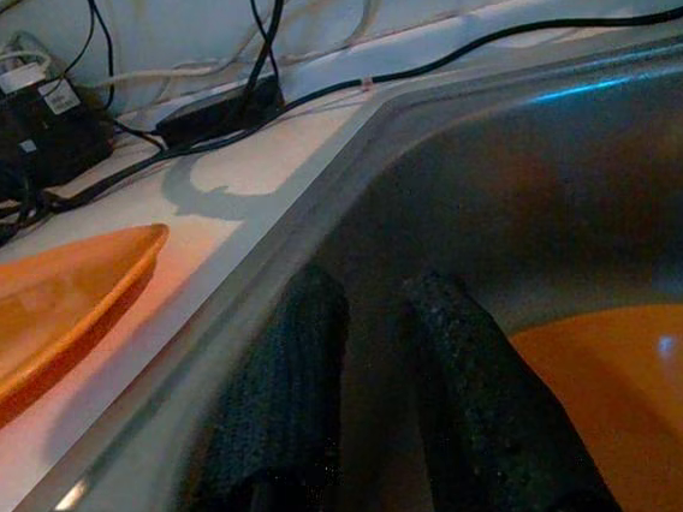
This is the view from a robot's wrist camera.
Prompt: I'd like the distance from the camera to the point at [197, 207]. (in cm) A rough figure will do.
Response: 35 centimeters

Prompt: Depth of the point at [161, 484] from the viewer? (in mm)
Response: 148 millimeters

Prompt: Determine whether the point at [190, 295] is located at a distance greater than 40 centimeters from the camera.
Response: No

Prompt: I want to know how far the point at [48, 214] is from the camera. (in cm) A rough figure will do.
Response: 46 centimeters

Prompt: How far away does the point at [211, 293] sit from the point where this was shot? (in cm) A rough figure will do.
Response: 23 centimeters

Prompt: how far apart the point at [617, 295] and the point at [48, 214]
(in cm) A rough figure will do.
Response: 50 centimeters

